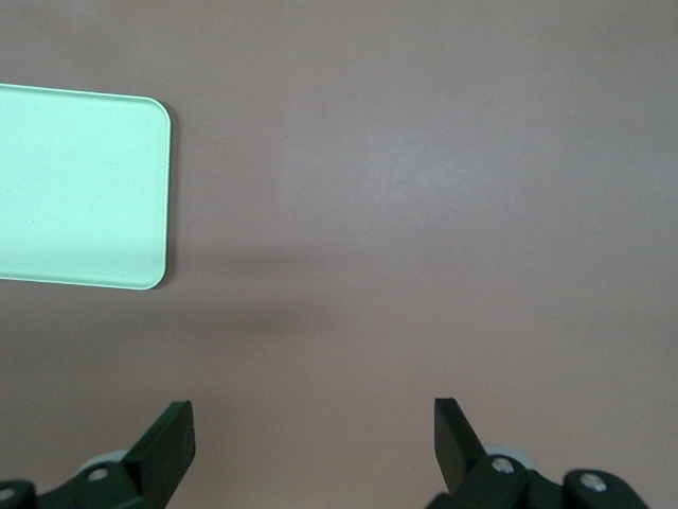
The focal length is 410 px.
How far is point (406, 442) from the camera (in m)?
0.62
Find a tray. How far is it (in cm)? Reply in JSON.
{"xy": [86, 154], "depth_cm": 56.3}
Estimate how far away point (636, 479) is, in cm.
63.7
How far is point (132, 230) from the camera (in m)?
0.58
